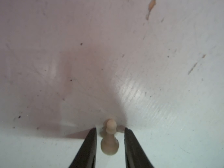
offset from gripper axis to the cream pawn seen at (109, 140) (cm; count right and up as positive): [+0.0, -0.5]
